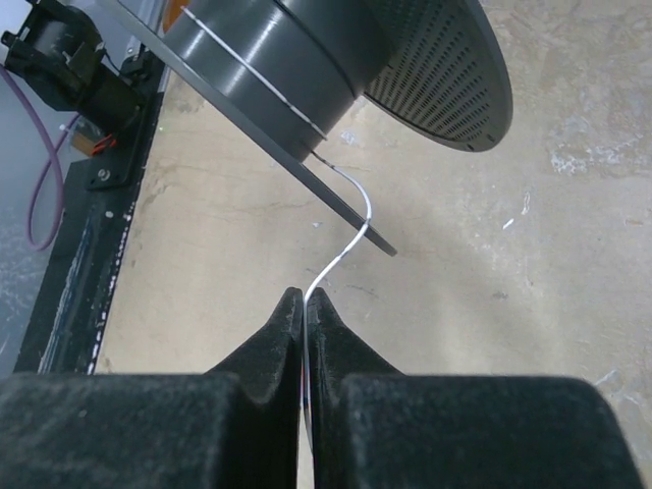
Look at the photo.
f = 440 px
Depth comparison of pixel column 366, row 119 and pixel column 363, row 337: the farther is pixel column 366, row 119.
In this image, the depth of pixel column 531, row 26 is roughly 14.6 inches.
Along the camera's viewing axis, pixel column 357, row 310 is 13.3 inches out.
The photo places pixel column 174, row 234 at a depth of 17.5 inches.
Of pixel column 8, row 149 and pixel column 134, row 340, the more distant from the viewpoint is pixel column 8, row 149.
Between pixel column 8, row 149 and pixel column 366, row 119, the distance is 22.0 inches.
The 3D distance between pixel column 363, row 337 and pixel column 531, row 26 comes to 11.4 inches.
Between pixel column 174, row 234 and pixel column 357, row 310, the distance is 8.5 inches.
